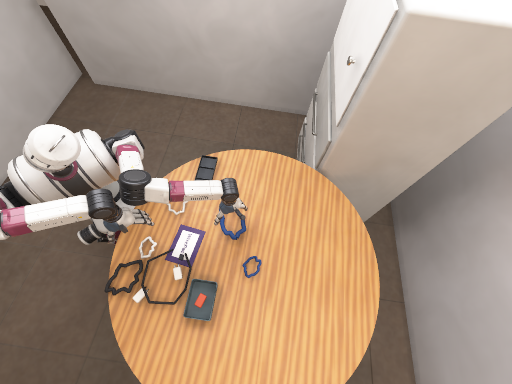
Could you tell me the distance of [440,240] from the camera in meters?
1.532

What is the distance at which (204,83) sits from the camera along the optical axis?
2.418 m

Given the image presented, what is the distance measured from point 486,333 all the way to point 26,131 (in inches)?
137.22

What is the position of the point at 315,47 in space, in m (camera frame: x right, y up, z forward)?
(0.480, 1.167, 1.967)

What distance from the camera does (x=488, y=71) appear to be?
0.784 m

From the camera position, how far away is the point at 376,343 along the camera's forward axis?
1.647 m

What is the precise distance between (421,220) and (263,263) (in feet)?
4.247

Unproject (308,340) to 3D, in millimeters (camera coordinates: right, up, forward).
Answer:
(216, -612, 1004)

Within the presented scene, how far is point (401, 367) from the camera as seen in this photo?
1592mm

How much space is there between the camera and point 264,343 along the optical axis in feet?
3.243

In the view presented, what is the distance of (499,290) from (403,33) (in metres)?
1.233

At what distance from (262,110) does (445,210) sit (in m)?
1.827

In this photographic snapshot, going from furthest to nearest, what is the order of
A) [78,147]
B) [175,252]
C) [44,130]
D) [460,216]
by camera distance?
1. [460,216]
2. [175,252]
3. [78,147]
4. [44,130]

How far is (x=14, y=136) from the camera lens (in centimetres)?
204.6

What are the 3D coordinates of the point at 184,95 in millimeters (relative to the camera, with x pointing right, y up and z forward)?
(-759, 1024, 2586)

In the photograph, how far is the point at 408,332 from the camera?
1.691m

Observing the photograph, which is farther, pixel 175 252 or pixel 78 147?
pixel 175 252

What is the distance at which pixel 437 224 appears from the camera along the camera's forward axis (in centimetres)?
157.7

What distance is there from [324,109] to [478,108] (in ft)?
2.270

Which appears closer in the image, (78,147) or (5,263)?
(78,147)

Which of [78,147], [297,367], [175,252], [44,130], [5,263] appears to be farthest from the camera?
[5,263]

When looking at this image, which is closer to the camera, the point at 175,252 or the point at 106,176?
the point at 106,176

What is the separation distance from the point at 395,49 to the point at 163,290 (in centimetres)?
124.4
